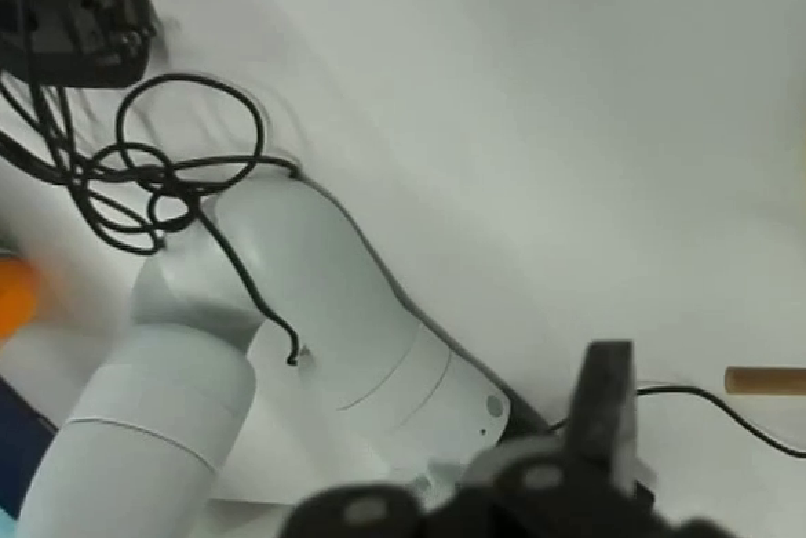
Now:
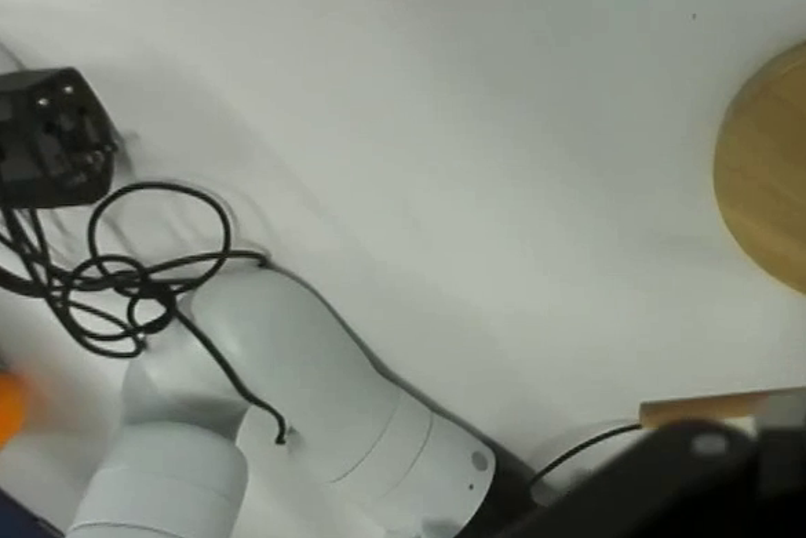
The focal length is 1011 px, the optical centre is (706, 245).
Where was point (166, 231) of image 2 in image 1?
[196, 127]
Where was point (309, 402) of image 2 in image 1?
[326, 324]
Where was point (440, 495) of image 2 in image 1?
[449, 437]
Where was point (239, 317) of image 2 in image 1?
[263, 228]
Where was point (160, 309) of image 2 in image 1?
[182, 209]
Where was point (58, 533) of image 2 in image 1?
[54, 427]
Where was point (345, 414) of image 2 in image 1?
[362, 342]
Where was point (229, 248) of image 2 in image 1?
[260, 154]
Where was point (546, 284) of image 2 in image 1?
[588, 230]
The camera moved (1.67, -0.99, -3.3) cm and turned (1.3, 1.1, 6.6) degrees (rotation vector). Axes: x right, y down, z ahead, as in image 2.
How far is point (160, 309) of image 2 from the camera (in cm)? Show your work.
In image 1: (182, 209)
Lens distortion: small
Corrected for the turn = (182, 209) rotated by (-1.3, -1.1, -6.6) degrees = (158, 294)
Shift in y = 294 - 309 = -15 px
Pixels from centre = 294 - 245 = 49 px
Depth = (focal length * move down - pixels from centre * move ahead) / shift = (1011 * (-0.99) - 49 * (-3.3)) / (-15) = (-1000.89 - (-161.7)) / (-15) = -839.19 / (-15) = 55.9 cm
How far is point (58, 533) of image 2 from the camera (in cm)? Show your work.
In image 1: (54, 427)
Lens distortion: small
Corrected for the turn = (54, 427) rotated by (-1.3, -1.1, -6.6) degrees = (50, 530)
Shift in x = 50 - 58 = -8 px, too small to triangulate
Depth by eye: about 89.4 cm
